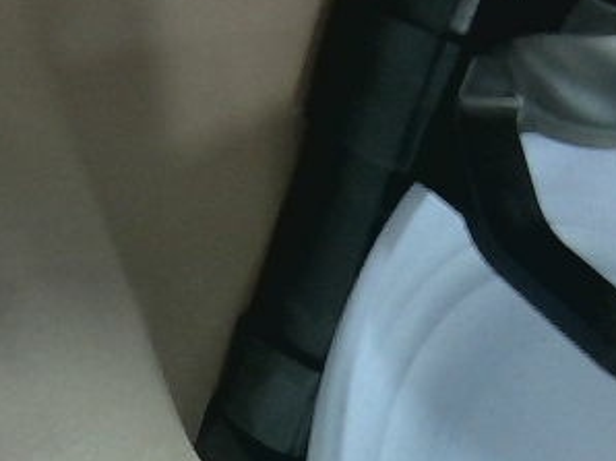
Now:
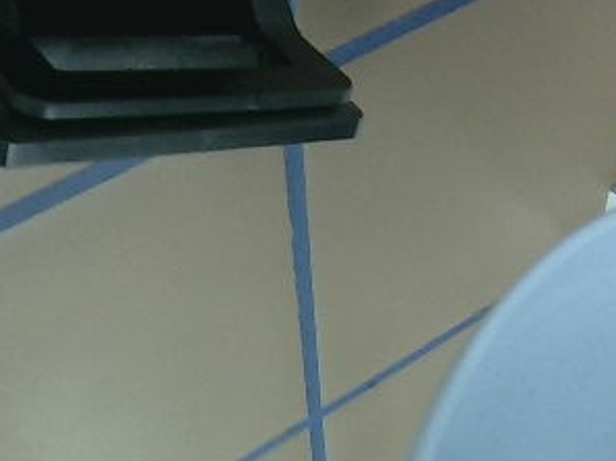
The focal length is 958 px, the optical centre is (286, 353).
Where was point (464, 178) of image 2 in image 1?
out of view
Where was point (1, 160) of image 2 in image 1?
out of view
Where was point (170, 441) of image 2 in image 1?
out of view
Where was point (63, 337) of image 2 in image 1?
out of view
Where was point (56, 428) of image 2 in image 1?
out of view
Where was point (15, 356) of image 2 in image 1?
out of view
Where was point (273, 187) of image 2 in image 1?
out of view
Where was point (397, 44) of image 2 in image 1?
out of view
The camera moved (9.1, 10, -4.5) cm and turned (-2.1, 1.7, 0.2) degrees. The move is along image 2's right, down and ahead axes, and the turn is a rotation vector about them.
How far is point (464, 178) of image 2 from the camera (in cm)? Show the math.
In image 1: out of view, so can't triangulate
Estimated depth: about 48.7 cm
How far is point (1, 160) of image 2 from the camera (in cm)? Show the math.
In image 1: out of view, so can't triangulate
Estimated depth: about 22.5 cm
